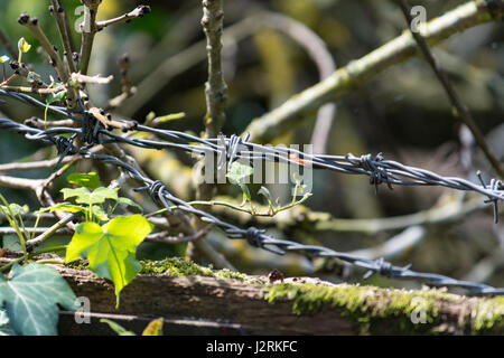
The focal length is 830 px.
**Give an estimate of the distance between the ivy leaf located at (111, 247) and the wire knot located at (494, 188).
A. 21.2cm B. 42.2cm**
A

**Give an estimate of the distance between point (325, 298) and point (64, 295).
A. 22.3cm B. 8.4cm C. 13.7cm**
C

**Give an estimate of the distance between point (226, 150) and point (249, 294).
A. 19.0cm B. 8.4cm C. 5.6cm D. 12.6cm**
B

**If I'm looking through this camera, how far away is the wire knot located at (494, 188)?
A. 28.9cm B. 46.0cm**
B

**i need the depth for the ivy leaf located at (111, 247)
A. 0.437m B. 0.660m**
A

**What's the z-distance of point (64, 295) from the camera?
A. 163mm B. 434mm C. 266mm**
B

